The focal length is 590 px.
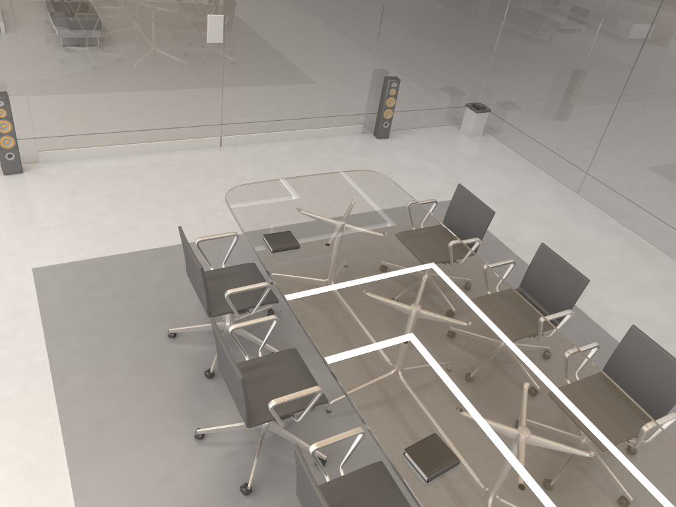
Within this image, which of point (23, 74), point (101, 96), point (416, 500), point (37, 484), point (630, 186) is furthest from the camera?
point (23, 74)

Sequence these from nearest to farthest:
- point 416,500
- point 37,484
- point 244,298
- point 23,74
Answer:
1. point 416,500
2. point 37,484
3. point 244,298
4. point 23,74

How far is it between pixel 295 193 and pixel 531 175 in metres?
3.56

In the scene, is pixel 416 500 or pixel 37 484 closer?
pixel 416 500

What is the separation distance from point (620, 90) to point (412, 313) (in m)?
3.95

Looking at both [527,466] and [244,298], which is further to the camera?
[244,298]

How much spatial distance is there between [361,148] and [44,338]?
3955 millimetres

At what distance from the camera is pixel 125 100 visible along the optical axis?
211 inches

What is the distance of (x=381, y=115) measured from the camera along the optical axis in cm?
667

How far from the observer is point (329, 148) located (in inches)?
254

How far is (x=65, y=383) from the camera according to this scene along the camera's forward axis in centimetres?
341

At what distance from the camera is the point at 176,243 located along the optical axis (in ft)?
15.3

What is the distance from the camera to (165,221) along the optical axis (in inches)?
192

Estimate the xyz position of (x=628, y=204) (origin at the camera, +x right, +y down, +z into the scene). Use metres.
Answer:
(2.92, -0.49, 5.90)

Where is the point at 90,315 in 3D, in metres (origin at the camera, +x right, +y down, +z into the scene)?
(-1.64, 0.41, 3.88)

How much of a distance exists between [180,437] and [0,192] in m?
2.97

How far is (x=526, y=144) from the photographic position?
273 inches

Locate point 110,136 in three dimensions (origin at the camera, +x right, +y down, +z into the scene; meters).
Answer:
(-2.14, -1.10, 5.50)

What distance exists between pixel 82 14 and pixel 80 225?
1742 millimetres

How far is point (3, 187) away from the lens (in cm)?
494

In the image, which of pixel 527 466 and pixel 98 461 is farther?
pixel 98 461

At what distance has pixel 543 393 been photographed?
9.50 feet

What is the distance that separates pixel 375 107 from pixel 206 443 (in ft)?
15.2
